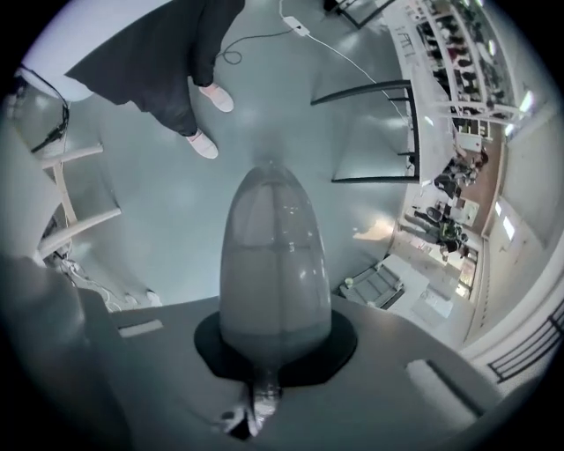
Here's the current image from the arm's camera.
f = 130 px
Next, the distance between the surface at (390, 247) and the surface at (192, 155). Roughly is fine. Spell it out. three hundred eighty-four centimetres
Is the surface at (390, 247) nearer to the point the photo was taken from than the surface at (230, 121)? no
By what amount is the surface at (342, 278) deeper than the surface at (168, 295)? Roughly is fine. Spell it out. ninety-four centimetres
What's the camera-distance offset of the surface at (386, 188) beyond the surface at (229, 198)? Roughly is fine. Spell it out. sixty-two centimetres
